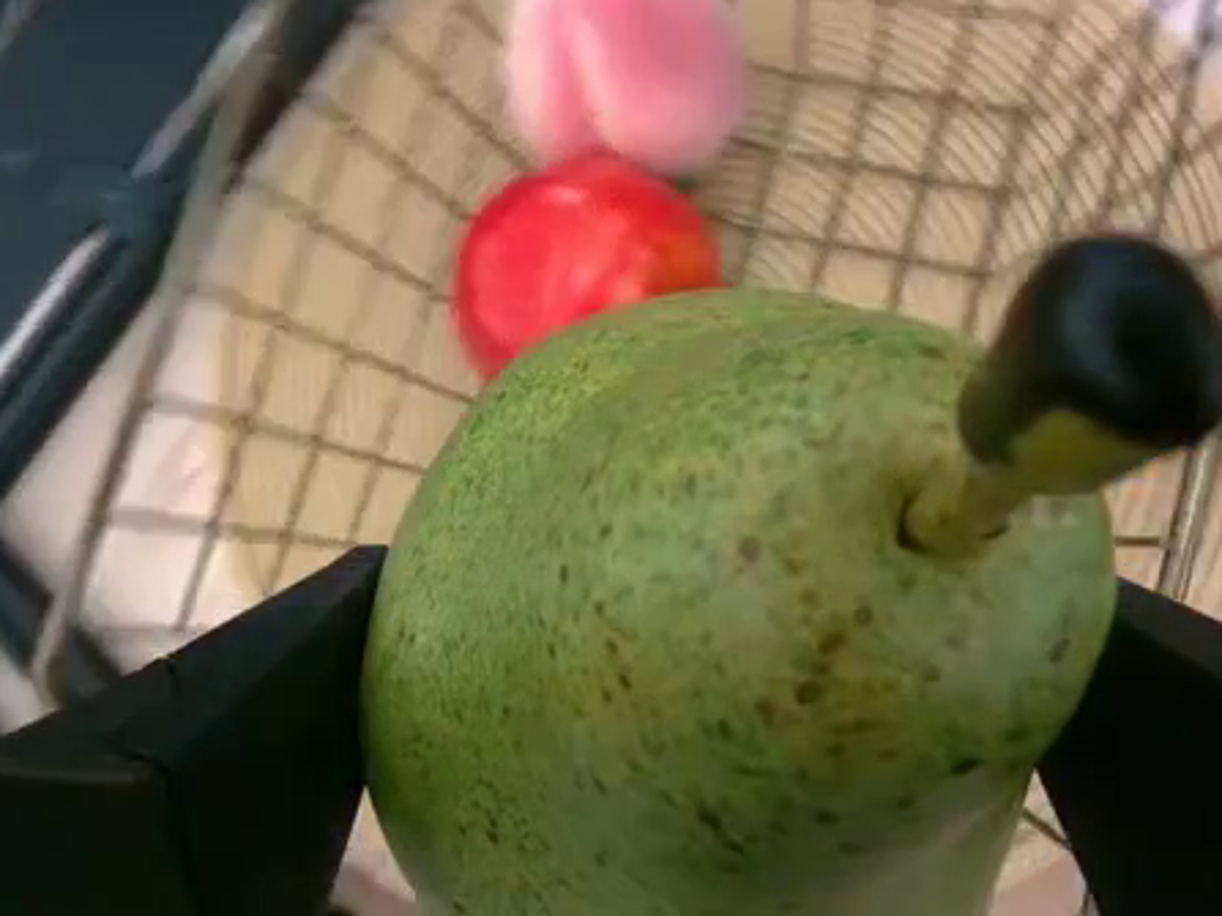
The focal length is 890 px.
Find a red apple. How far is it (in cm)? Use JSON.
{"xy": [586, 247], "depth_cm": 25.1}
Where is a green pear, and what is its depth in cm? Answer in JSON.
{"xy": [728, 613], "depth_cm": 6.6}
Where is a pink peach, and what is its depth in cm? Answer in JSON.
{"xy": [630, 42], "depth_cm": 24.8}
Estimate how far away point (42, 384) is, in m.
0.351
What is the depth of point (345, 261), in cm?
34.1
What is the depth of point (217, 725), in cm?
6.7
